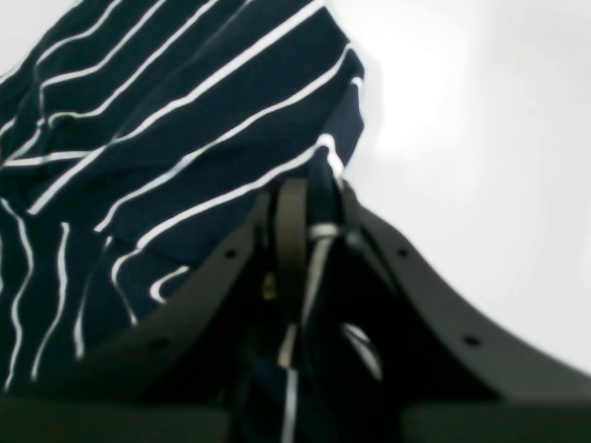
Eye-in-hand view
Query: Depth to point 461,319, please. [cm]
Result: The camera is separated from point 461,319 by 6.0 cm.
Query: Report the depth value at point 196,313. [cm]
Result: The distance between the lens and point 196,313 is 6.5 cm.
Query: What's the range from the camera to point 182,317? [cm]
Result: The z-distance from the camera to point 182,317 is 6.4 cm.
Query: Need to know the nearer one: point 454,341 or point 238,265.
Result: The nearer to the camera, of point 454,341 and point 238,265, is point 454,341.
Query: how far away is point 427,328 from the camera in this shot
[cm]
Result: The estimated depth of point 427,328 from the camera is 5.9 cm.
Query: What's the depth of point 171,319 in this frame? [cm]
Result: In this image, the depth of point 171,319 is roughly 6.4 cm.
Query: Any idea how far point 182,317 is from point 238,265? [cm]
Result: The segment joining point 182,317 and point 238,265 has a length of 1.9 cm.
